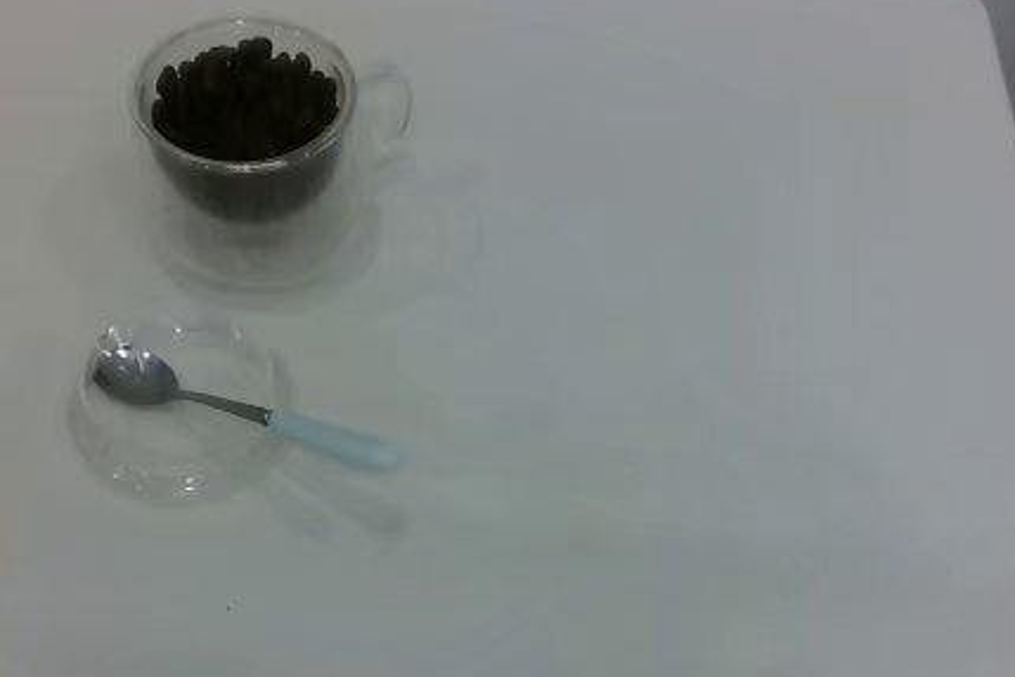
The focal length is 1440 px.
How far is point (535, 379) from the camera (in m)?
0.58
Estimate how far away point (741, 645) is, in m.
0.52
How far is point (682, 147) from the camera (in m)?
0.66
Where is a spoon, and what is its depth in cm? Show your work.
Pixel: (131, 372)
Edge pixels: (100, 359), (377, 470)
Span in the image = sqrt((377 - 100)^2 + (470 - 359)^2) = 298 px
Physical span: about 12.1 cm
Depth = focal length * physical span / span in the image = 1440 * 12.1 / 298 = 58.5 cm
